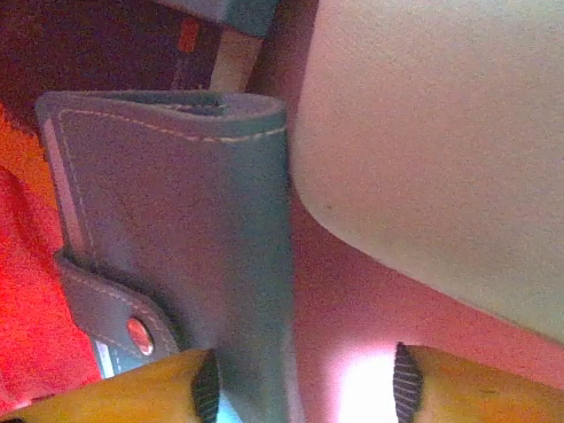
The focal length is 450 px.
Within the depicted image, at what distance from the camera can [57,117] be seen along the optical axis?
0.333ft

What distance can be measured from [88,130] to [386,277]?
3.54 inches

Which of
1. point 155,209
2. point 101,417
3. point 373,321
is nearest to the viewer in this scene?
point 101,417

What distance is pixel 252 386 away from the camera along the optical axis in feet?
0.306

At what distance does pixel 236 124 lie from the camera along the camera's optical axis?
77 millimetres

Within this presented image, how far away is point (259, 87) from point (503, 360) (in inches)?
3.86

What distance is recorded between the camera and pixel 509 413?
6.9 centimetres

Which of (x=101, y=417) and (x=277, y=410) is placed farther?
(x=277, y=410)

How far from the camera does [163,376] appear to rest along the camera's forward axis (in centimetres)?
7.9

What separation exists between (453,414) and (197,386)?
0.151 ft

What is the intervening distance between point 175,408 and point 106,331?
48 mm

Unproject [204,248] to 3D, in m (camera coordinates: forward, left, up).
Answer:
(0.088, 0.015, -0.007)

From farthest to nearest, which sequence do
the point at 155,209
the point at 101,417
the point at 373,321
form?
the point at 373,321 → the point at 155,209 → the point at 101,417

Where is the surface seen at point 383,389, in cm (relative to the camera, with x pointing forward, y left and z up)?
(13.8, -3.1, -5.4)

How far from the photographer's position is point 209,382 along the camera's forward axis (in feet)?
0.307

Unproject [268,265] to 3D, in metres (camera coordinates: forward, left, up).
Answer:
(0.087, 0.002, -0.010)

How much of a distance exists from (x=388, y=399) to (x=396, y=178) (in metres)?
0.086

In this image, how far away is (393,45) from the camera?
0.251 ft

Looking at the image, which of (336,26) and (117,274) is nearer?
(336,26)

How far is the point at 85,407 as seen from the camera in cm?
7.1

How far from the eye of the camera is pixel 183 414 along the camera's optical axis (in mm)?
78

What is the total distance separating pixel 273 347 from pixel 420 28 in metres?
0.065

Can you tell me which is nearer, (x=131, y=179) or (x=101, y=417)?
(x=101, y=417)
